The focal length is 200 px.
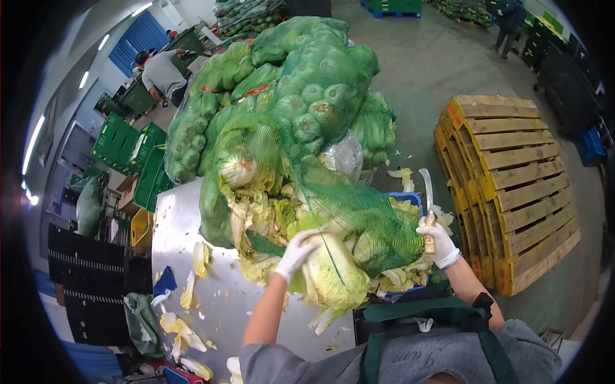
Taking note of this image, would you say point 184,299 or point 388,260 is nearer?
point 388,260

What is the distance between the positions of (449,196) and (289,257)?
4.628 ft

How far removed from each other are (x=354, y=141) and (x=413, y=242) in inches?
20.66

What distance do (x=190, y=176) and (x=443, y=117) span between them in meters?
1.730

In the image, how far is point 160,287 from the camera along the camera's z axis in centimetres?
71.6

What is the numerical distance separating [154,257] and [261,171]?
95.1cm

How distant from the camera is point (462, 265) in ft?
1.002

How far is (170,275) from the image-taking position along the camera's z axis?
729 mm

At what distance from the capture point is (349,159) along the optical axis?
30.17 inches

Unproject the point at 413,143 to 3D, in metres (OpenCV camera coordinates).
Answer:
(0.799, -0.454, 1.551)

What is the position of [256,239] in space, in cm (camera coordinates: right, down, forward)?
(-19.6, 13.2, 55.7)

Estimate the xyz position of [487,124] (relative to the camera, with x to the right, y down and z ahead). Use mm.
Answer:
(1000, -428, 814)

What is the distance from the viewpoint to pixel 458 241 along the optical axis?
122.8 cm

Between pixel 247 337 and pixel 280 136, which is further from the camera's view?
pixel 280 136

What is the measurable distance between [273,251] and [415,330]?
437 mm

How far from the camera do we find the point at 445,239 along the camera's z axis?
0.331 meters

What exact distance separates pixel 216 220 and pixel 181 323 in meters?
0.630

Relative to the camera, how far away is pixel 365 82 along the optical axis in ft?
2.553

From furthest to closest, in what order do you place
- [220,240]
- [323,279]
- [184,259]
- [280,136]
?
[184,259] → [220,240] → [280,136] → [323,279]

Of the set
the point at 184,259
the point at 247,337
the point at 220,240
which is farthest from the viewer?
the point at 184,259

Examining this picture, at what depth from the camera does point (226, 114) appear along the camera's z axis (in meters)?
1.027

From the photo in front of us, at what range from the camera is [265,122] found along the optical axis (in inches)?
20.93

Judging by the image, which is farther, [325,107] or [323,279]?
[325,107]
